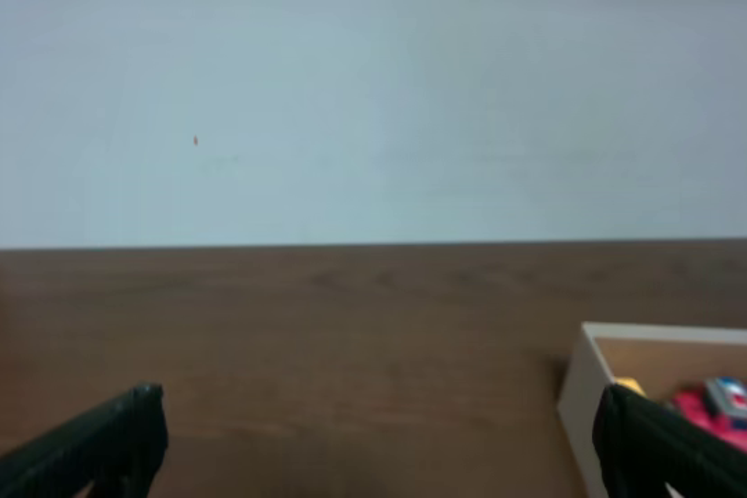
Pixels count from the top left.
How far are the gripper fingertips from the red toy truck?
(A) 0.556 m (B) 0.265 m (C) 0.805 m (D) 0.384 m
(D)
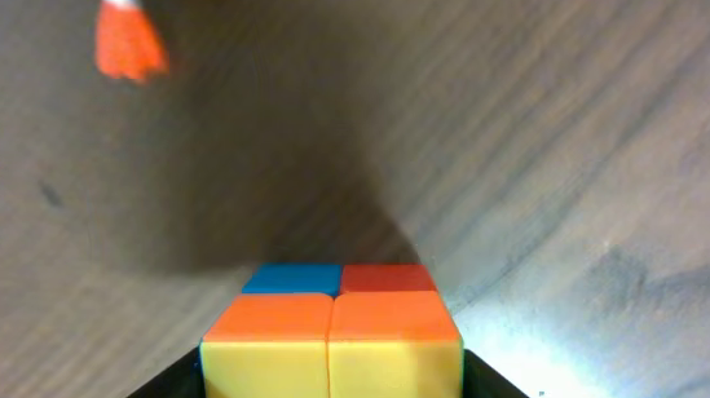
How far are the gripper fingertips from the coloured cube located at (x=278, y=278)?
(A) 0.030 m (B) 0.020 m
(A)
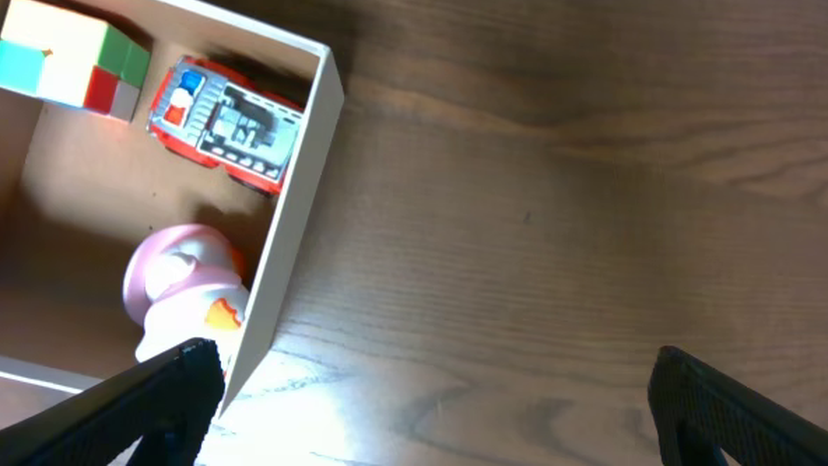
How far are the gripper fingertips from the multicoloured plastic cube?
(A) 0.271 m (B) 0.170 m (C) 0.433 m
(A)
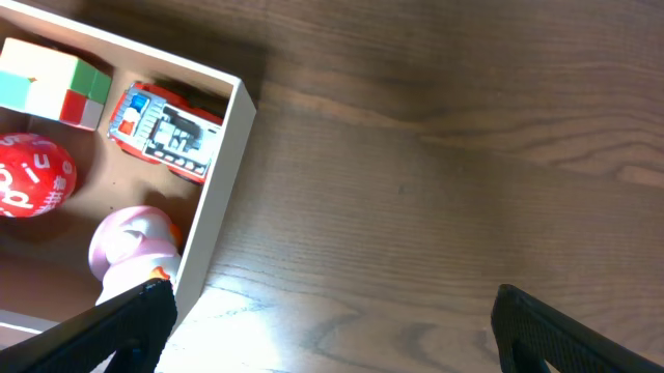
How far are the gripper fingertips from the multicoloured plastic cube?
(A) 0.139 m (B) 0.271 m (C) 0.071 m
(B)
